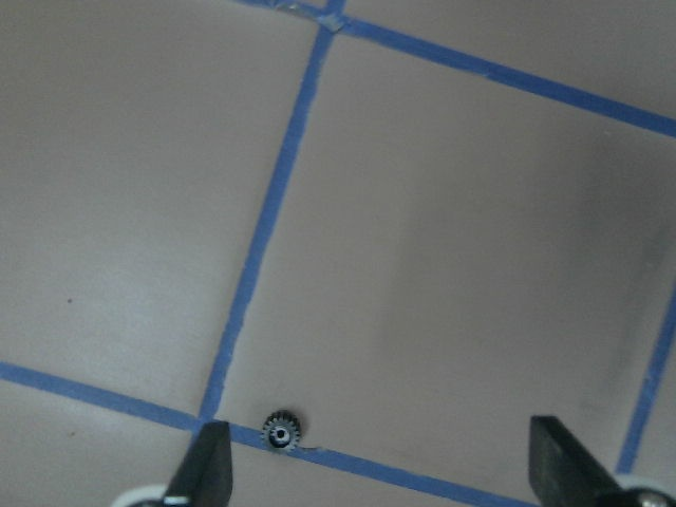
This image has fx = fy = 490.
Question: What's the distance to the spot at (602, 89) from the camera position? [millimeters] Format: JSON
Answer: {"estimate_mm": 283}

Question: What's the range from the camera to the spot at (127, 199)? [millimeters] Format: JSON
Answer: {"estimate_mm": 277}

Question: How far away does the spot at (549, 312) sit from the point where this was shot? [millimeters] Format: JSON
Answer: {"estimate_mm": 286}

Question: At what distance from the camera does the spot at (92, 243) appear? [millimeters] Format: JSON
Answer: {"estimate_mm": 277}

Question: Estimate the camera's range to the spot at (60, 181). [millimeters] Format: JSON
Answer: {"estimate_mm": 275}

